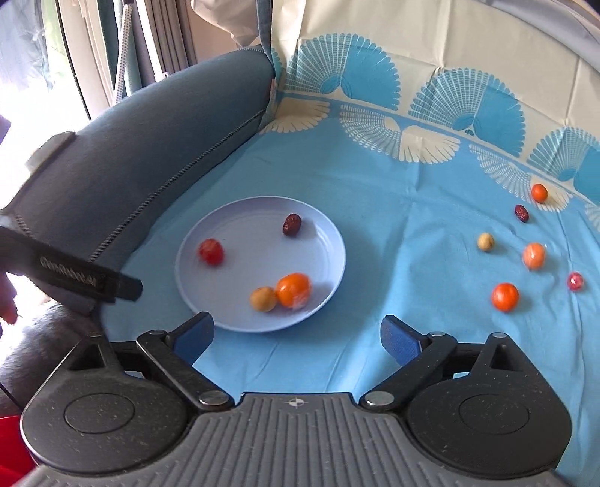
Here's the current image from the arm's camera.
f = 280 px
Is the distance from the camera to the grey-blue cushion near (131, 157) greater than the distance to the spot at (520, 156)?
Nope
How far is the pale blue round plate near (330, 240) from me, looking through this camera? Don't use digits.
Thirteen inches
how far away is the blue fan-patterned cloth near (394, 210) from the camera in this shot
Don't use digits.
Fifteen inches
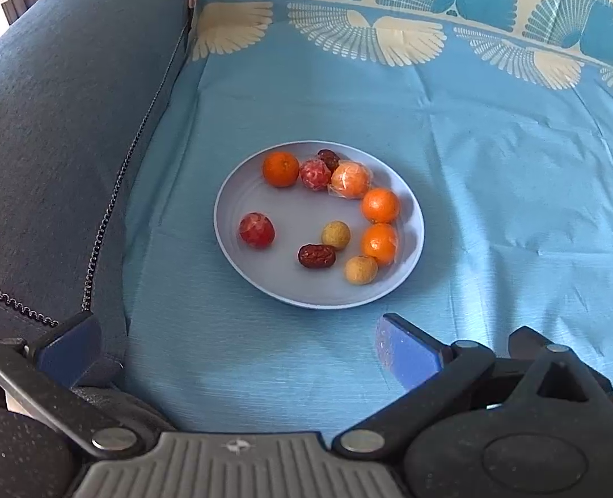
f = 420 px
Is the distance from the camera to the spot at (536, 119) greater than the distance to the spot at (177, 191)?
Yep
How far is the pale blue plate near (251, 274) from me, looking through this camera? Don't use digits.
Fourteen inches
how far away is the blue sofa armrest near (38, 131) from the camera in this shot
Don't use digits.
Eleven inches
